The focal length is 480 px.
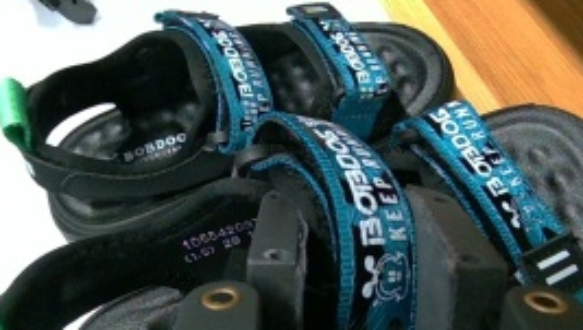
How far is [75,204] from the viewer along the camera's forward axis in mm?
203

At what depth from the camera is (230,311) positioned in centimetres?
6.3

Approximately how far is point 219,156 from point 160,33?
56 mm

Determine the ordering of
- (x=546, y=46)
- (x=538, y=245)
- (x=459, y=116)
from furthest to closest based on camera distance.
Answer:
1. (x=546, y=46)
2. (x=459, y=116)
3. (x=538, y=245)

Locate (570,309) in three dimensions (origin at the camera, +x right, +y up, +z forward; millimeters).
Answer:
(38, -19, 62)

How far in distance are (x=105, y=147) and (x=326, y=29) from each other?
0.368 ft

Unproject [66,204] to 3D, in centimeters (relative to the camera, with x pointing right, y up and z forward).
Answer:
(-9.6, -1.7, 20.4)

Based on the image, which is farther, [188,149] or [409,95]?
[409,95]

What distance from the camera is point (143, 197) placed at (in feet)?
0.617

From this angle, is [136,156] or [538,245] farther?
[136,156]

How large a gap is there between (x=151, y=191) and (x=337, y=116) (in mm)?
75

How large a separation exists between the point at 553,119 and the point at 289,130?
10.1 cm

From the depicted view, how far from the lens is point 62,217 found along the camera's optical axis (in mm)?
204

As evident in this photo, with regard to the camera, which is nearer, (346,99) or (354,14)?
(346,99)

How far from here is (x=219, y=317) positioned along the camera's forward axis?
6.2cm

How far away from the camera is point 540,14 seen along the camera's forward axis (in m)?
0.255

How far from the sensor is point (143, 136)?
222mm

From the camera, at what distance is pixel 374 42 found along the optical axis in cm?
22.7

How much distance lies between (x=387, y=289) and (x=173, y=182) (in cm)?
10.9

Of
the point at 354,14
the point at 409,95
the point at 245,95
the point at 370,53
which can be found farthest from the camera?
the point at 354,14

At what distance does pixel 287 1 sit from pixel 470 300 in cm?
25.7

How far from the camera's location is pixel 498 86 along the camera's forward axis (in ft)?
0.772

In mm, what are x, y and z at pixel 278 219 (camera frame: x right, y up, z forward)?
(-2, -10, 85)
